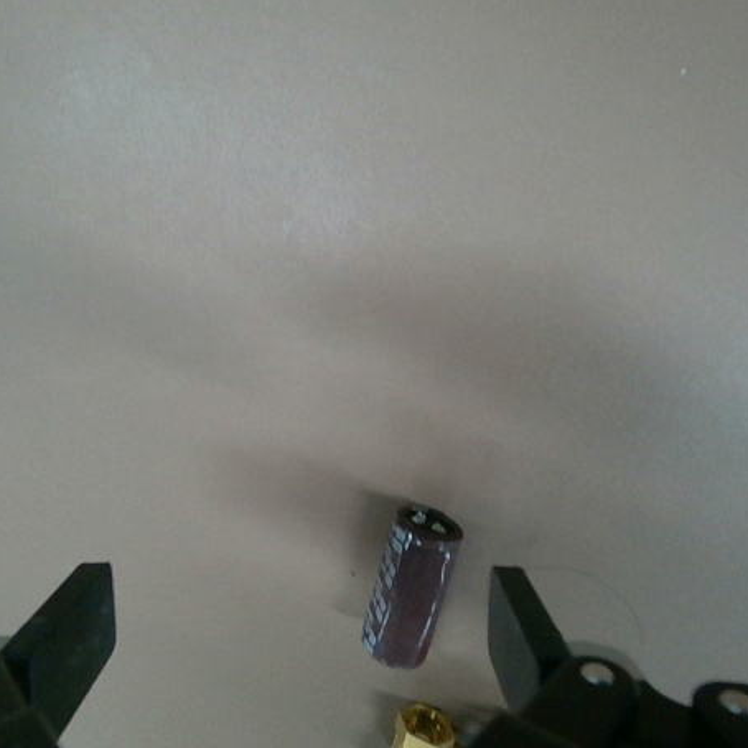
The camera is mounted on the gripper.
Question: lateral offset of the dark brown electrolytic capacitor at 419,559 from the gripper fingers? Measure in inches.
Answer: right 1.7

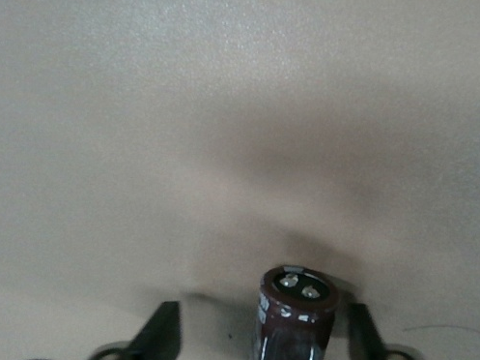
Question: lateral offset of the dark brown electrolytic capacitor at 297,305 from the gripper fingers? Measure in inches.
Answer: right 0.6

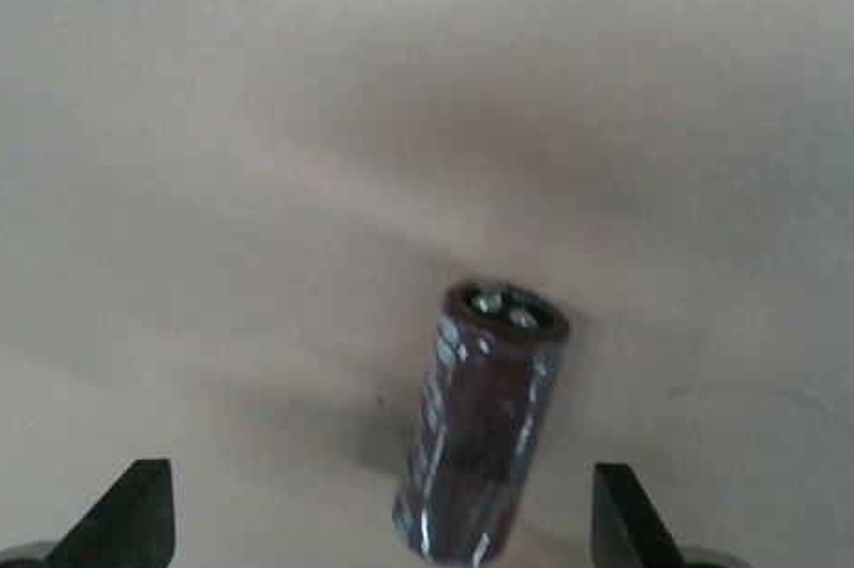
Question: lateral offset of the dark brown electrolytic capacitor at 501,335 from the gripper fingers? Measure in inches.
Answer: right 1.0

